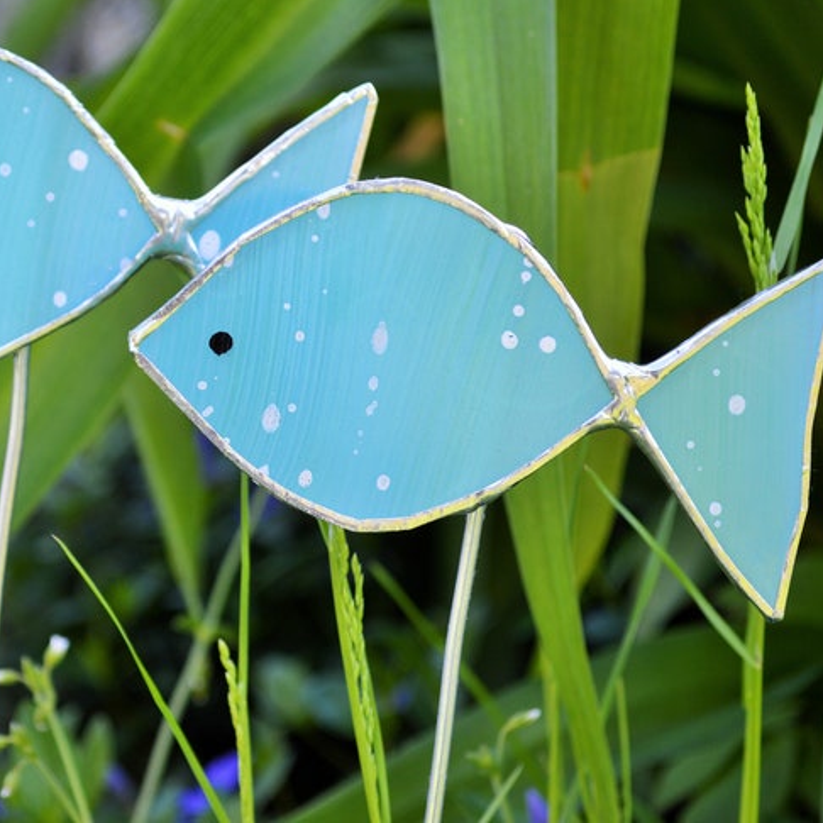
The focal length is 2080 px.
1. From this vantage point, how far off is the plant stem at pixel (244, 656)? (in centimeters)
36.8 cm
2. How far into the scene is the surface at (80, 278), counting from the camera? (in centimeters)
39.2 cm
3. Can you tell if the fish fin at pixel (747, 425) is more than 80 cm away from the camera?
nope
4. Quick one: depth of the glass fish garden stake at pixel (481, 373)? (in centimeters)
36.6 cm
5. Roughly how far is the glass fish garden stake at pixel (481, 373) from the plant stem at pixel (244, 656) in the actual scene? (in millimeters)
65 mm
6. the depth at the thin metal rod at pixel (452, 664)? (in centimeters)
37.0 cm
